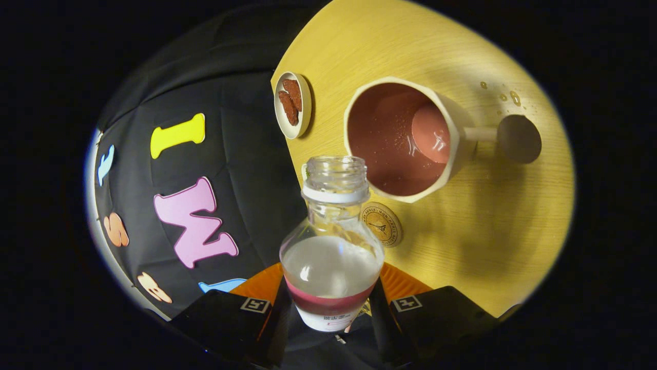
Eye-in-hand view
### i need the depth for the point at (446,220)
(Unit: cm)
Close to 17.1 centimeters.

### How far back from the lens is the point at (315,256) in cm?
The camera is 7.9 centimeters from the point at (315,256).

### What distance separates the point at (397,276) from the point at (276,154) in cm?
They're about 64.9 centimeters apart.

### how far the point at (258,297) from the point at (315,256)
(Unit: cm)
Close to 4.8 centimeters.

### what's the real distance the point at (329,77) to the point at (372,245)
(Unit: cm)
Around 31.7 centimeters.

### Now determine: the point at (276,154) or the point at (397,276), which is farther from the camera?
The point at (276,154) lies farther out.

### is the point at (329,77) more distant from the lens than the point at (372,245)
yes

